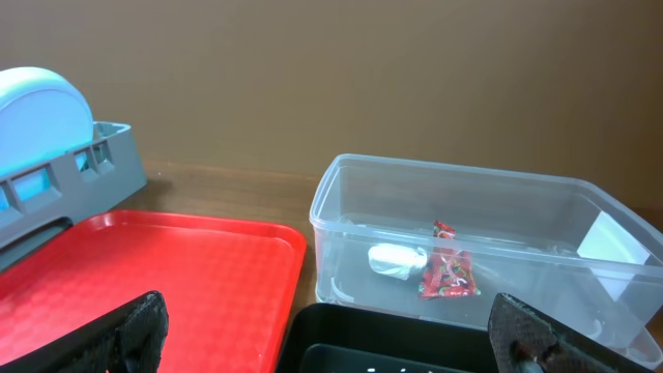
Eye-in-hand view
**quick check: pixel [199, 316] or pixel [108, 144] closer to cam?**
Pixel [199, 316]

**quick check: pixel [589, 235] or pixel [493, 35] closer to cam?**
Pixel [589, 235]

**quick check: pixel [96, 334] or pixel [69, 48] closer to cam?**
Pixel [96, 334]

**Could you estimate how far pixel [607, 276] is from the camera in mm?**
262 millimeters

